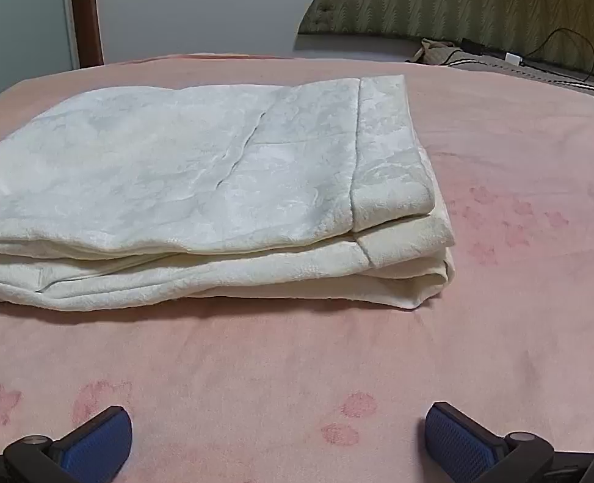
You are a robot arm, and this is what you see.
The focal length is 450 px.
> Tell me the distance between the point at (32,47) and the point at (149,123). Measure in mm. No need to be exact. Reply in plain English.
roughly 1299 millimeters
> Identify the one closer to the camera: the point at (149,123) or the point at (556,398). Reply in plain English.
The point at (556,398), by the look of it.
> Of the point at (565,110) and the point at (516,254), which has the smaller depth? Reply in plain English.
The closer one is the point at (516,254).
> Range to the point at (32,47) (mm)? No need to be exact. Reply in plain English.
1195 millimeters.
> Find the distance between the point at (440,212) and the camera. Measure in mm. No need to be exact. Reply in plain English.
182 millimeters from the camera.
> Give me the depth of the point at (420,289). Measure in mm. No need to be exact. Reply in plain English.
The point at (420,289) sits about 193 millimeters away.
> how far the point at (516,254) from the point at (440,212)
Measure in mm. No need to be exact. Reply in plain English.
It's about 82 millimeters.
